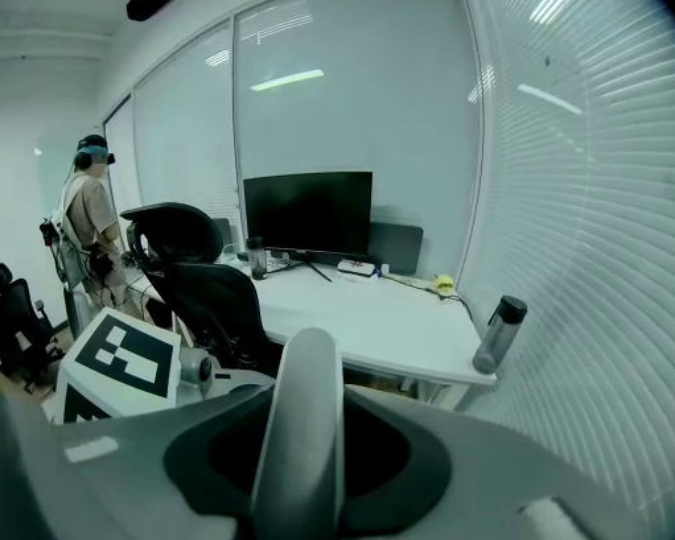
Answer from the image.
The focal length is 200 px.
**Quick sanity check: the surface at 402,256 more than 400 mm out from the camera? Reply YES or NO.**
YES

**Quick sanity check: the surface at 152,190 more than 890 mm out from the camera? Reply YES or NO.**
YES

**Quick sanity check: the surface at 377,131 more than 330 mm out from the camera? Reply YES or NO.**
YES

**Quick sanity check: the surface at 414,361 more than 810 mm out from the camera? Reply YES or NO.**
NO

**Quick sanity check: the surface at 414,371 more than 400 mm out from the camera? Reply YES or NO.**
YES

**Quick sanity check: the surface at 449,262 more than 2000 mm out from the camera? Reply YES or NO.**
NO

